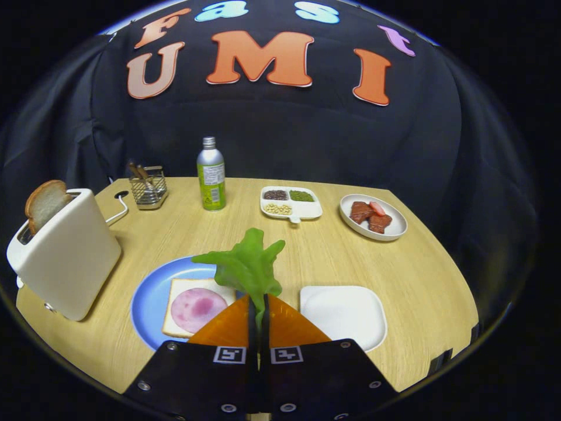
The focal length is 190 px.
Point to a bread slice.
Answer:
(45, 202)

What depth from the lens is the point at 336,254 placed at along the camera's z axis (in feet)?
1.213

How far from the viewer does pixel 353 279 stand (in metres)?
0.310

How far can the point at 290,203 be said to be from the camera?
1.661 feet

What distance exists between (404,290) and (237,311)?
0.339 metres

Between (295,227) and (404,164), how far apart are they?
0.635m

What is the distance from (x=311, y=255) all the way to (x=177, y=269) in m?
0.245

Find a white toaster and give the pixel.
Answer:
[66,257]

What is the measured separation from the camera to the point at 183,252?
31.9 centimetres

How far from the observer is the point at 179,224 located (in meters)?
0.395

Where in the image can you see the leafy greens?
(246,264)

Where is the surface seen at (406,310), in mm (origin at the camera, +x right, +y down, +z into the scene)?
(232, 196, 238)

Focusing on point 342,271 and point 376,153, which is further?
point 376,153

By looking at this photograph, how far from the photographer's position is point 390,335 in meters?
0.195

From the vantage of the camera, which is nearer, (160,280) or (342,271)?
(160,280)

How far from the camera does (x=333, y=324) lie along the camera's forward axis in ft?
0.718

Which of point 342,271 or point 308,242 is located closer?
point 342,271

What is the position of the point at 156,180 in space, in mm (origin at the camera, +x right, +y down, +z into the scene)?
(-348, -104, 458)

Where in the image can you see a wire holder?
(148, 188)

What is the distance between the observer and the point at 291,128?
63.3 cm

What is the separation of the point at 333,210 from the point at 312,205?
0.074 metres

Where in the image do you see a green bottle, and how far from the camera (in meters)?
(211,175), 0.407 meters

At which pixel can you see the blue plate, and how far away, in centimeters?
[151, 295], 20.1 centimeters
